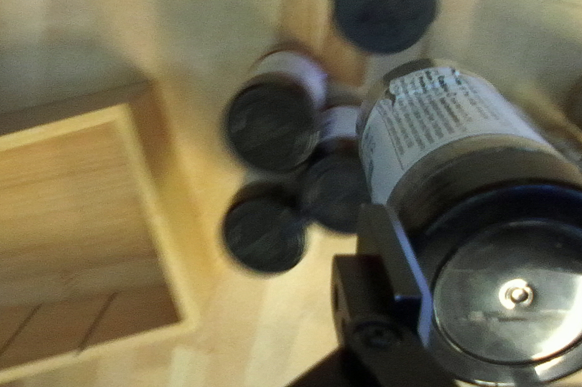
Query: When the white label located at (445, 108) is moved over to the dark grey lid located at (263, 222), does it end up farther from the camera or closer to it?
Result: farther
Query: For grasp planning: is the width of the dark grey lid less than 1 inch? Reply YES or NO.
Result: NO
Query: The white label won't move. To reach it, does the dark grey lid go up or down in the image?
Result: up
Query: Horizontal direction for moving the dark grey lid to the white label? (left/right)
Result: right
